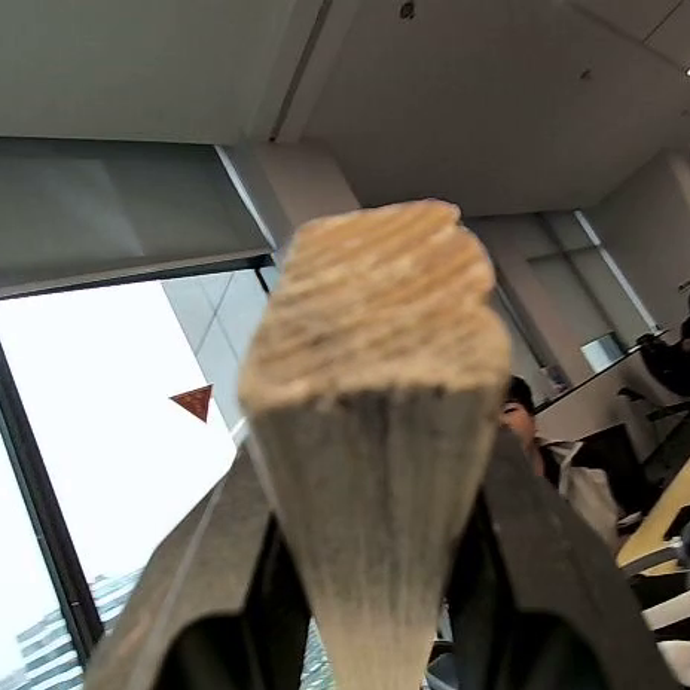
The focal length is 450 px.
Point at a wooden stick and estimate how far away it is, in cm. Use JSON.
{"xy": [402, 445], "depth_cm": 5.7}
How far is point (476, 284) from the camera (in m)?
0.063
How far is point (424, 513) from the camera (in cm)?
6.3
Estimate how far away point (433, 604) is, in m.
0.074
